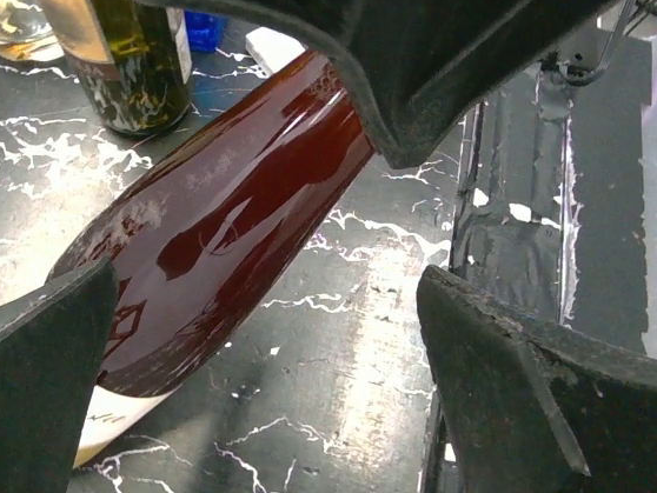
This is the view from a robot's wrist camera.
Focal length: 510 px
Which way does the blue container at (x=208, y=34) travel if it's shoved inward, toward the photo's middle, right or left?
Right
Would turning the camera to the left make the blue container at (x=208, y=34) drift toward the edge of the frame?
No
